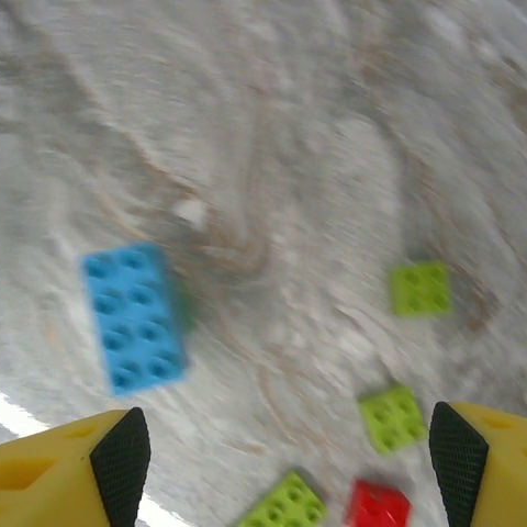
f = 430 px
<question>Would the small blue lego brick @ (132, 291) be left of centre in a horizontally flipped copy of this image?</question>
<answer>no</answer>
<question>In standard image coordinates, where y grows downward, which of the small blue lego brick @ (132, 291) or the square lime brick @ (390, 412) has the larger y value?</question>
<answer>the square lime brick</answer>
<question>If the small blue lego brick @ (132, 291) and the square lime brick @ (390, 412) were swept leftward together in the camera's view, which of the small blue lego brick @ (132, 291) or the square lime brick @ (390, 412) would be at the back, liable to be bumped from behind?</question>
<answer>the square lime brick</answer>
